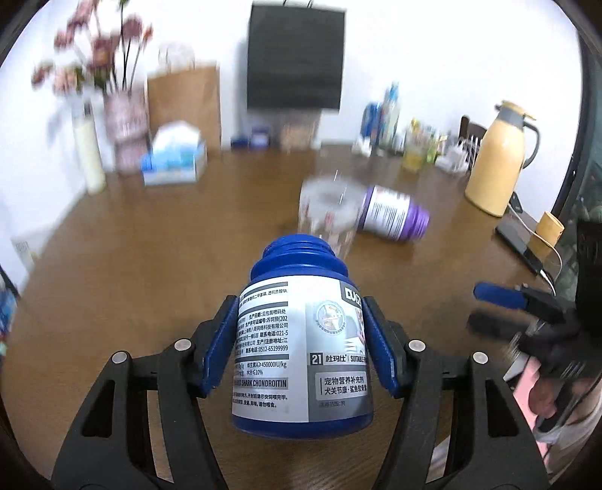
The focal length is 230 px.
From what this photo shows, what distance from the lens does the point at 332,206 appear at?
240 mm

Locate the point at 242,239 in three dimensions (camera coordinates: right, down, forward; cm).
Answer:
(-7.9, -0.2, 32.4)

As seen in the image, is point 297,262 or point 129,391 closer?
point 129,391

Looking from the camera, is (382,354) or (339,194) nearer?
(382,354)

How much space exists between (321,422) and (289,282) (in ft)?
0.192

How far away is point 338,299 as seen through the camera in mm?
95

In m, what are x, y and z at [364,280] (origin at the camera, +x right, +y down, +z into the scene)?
(0.083, 0.050, 0.279)

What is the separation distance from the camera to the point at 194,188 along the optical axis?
432mm

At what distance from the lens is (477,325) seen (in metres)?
0.223

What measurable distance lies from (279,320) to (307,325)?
1.1 cm

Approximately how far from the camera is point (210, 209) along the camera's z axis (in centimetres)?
37.7

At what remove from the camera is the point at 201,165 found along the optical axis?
474 mm

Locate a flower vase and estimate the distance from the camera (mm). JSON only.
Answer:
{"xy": [123, 127], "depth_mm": 406}

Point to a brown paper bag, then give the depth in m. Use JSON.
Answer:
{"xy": [184, 101], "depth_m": 0.477}

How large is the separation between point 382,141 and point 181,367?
87.6cm

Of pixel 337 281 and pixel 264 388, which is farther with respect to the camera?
pixel 337 281

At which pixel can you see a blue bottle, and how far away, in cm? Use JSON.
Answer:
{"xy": [301, 350], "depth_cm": 8.0}

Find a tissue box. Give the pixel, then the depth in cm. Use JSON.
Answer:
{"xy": [175, 158], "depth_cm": 41.4}

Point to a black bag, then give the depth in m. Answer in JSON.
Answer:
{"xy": [297, 56], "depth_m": 0.436}

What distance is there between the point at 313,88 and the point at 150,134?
46.0 cm

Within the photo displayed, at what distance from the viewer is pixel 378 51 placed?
554 mm

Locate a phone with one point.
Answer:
[519, 241]

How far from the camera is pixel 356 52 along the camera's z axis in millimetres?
552
